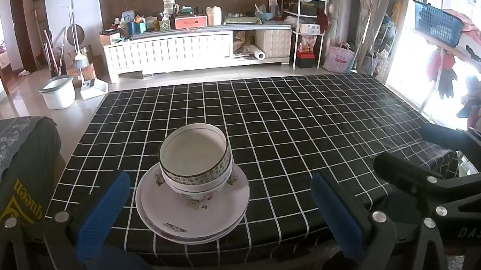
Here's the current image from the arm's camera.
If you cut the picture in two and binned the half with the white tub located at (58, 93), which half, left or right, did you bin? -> left
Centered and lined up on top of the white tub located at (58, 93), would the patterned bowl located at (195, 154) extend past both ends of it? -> no
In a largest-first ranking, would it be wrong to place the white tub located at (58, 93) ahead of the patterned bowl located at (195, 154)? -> no
